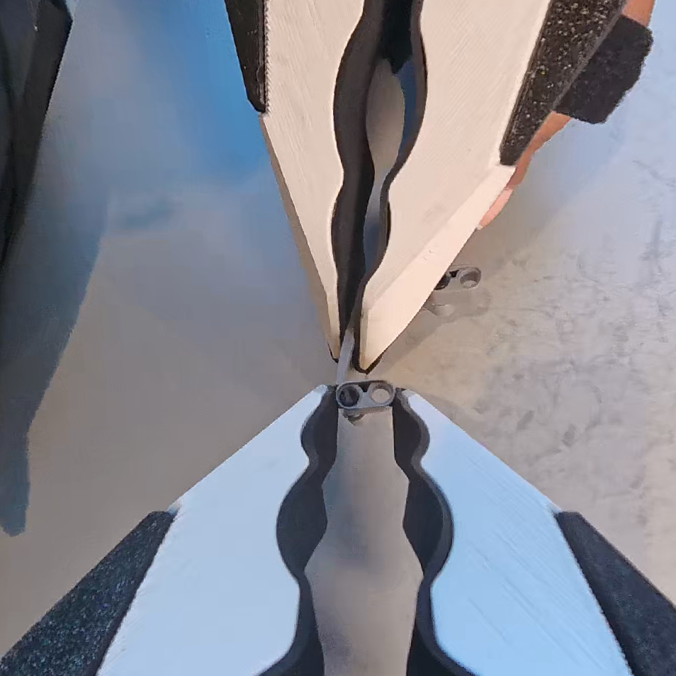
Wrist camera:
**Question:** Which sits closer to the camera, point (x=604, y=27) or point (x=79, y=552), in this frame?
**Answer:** point (x=604, y=27)

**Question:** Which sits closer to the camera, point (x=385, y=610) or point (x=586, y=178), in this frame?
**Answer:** point (x=385, y=610)

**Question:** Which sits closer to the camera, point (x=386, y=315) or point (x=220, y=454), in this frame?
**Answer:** point (x=386, y=315)

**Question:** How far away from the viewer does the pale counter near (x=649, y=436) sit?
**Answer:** 160 mm

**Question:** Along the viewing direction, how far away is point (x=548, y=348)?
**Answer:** 174 mm

